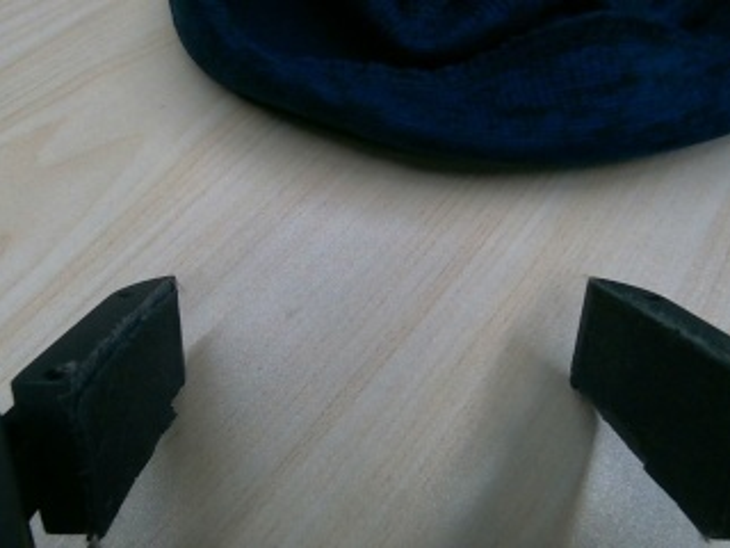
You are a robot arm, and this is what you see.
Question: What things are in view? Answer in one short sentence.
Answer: A dark blue fabric item, two black gripper fingers and a pale wood-grain surface are in view.

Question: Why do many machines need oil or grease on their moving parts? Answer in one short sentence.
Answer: It reduces friction and wear between the parts.

Question: Check if the surface at (372, 92) is closer to camera than the surface at (76, 23).
Answer: Yep

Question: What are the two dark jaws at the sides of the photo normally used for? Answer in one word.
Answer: Gripping

Question: camera to the spot near (512, 78) distance pls
Answer: 5.4 in

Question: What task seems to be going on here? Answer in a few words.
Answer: Reaching for a cloth item

Question: How do the surface at (288, 352) and the surface at (646, 35) compare, which is closer to the camera?
Answer: The surface at (288, 352)

